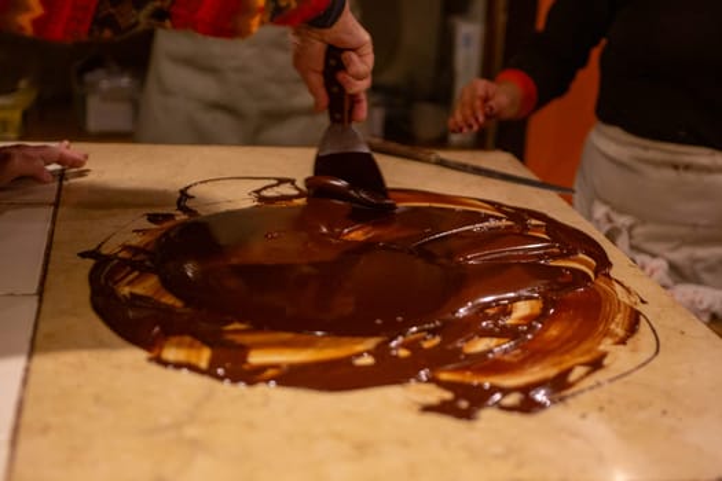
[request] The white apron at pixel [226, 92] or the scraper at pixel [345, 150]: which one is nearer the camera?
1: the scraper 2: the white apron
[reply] 1
